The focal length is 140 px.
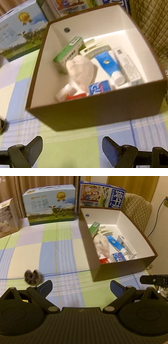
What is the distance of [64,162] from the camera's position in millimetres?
268

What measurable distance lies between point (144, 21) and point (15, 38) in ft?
1.828

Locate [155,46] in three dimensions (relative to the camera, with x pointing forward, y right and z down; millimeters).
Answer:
(655, 367, -203)

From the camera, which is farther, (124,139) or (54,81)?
(54,81)

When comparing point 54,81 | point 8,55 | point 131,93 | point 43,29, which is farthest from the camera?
point 8,55

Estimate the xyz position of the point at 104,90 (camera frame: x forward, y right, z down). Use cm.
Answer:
(31.4, 4.5, 1.3)

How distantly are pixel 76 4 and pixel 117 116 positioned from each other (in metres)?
0.446

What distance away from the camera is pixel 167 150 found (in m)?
0.219

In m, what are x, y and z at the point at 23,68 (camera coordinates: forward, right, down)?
(0.539, -0.242, -0.067)

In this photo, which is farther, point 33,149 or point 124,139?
point 124,139

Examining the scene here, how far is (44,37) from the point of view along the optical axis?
1.322ft

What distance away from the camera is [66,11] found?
52.1 cm

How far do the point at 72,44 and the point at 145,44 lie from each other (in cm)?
22.6

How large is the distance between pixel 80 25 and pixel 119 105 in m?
0.342

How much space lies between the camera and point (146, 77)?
1.091 feet

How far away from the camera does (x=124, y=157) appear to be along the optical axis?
74 mm

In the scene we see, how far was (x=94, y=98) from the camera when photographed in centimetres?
21.4

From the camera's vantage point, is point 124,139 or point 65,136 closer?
point 124,139

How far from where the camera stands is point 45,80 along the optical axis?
33.3cm

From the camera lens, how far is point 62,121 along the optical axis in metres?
0.277

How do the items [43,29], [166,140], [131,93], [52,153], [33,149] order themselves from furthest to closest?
[43,29]
[52,153]
[166,140]
[131,93]
[33,149]

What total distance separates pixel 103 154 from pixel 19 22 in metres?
0.525

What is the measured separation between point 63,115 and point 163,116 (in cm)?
20.9
